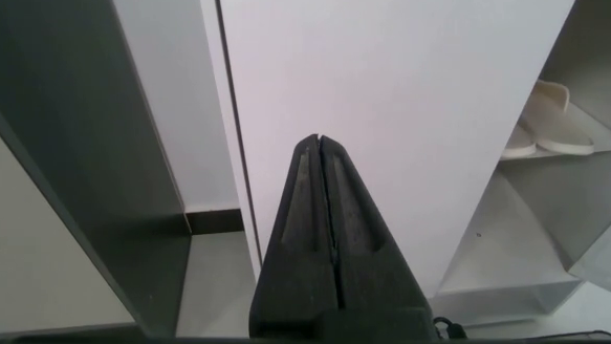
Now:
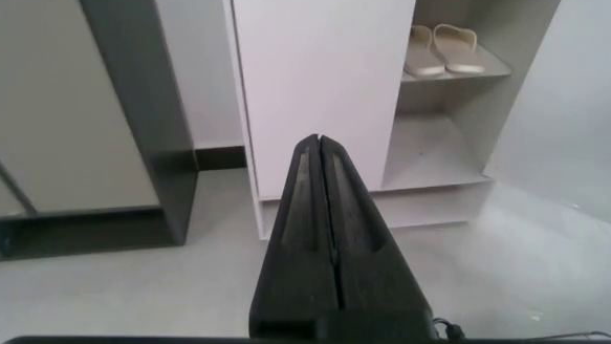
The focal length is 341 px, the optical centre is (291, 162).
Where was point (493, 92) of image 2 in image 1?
[587, 165]
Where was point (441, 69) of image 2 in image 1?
[532, 149]
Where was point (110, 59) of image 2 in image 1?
[39, 162]
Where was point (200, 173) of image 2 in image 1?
[194, 237]
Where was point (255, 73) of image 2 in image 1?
[268, 178]
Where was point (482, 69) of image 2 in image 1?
[591, 150]
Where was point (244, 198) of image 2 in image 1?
[248, 279]
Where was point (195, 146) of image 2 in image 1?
[186, 209]
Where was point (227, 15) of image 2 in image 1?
[224, 102]
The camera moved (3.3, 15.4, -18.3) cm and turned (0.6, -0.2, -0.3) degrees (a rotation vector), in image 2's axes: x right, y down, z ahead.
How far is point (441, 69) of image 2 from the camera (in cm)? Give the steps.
Match in image 1: (532, 149)
Lens distortion: small
With the camera's turn undone = (532, 149) rotated by (-0.6, 0.2, 0.3) degrees = (534, 154)
Disparity in x = 534 - 441 = 93 px
Pixels from centre = 534 - 291 = 243 px
Depth = (focal length * move right - pixels from centre * move ahead) / disparity = (341 * 3.3 - 243 * (-18.3)) / 93 = (1125.3 - (-4446.9)) / 93 = 5572.2 / 93 = 59.9 cm
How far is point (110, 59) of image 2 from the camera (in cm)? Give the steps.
Match in image 1: (39, 162)
Lens distortion: small
With the camera's turn undone = (39, 162) rotated by (-0.6, 0.2, 0.3) degrees = (41, 164)
Disparity in y = 164 - 59 = 105 px
Pixels from centre = 164 - 162 = 2 px
Depth = (focal length * move down - pixels from centre * move ahead) / disparity = (341 * 15.4 - 2 * (-18.3)) / 105 = (5251.4 - (-36.6)) / 105 = 5288 / 105 = 50.4 cm
